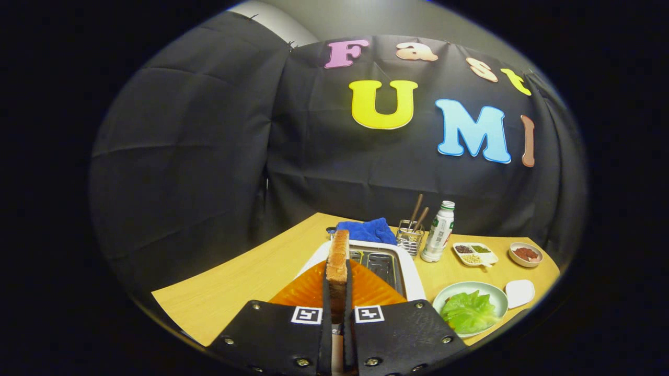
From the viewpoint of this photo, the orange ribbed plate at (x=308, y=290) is 89 mm away.
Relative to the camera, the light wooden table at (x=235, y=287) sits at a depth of 254 mm.
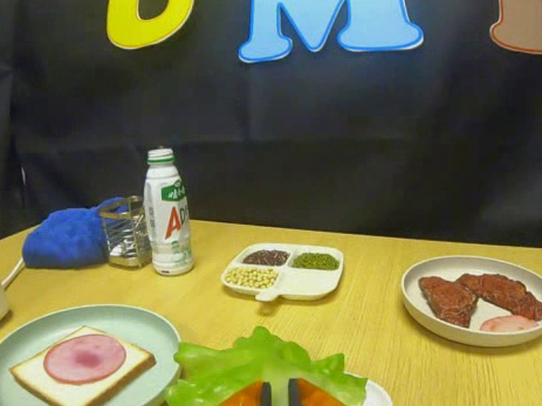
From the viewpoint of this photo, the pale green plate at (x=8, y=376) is 266 mm away.
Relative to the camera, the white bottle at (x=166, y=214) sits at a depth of 529 mm.
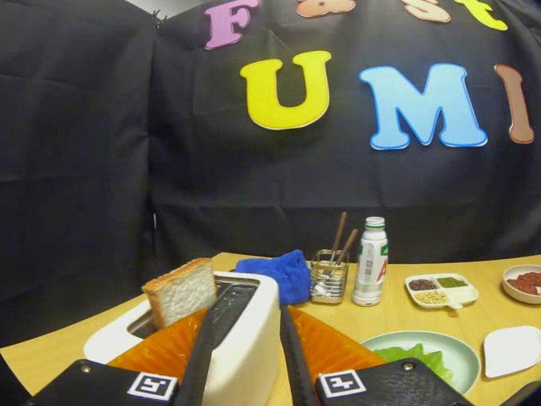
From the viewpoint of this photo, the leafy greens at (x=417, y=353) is 276 mm away.
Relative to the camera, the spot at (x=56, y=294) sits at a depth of 606 mm.
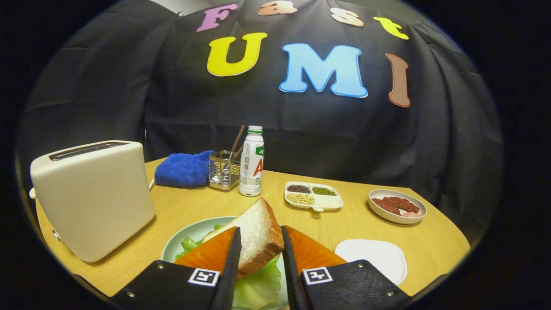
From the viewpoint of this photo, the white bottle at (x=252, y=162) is 407 mm away.
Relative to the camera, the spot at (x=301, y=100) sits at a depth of 620 mm.
